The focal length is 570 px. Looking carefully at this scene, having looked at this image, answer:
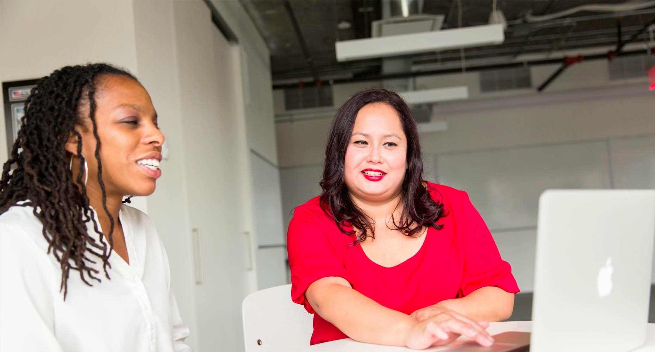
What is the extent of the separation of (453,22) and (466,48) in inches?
54.0

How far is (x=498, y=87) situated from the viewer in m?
9.60

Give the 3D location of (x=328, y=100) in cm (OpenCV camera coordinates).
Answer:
(2, -131, 984)

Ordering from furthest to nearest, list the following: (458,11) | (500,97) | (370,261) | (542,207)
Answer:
(500,97) → (458,11) → (370,261) → (542,207)

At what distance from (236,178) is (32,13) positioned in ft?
8.21

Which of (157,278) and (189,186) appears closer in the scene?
(157,278)

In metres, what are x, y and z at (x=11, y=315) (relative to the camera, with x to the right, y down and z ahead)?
(-0.58, 0.26, 1.04)

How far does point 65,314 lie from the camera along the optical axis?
3.76 ft

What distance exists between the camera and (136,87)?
1.36 m

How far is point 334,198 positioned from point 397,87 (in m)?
6.39

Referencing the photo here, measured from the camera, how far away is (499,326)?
1375 millimetres

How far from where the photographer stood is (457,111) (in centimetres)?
977

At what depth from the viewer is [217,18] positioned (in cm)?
486

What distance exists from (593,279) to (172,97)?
2.79 metres

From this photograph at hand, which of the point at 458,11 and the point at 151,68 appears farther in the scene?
the point at 458,11

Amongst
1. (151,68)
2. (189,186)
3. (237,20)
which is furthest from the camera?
(237,20)

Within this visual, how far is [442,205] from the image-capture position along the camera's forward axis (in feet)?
5.85

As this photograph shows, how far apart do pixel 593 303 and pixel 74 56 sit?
255 centimetres

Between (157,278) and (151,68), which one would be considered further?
(151,68)

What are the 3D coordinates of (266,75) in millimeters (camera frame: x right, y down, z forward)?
(-764, -1260, 7113)

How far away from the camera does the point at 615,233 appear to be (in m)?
0.94

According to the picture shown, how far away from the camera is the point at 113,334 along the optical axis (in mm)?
1216

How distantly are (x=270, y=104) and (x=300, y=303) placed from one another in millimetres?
5706
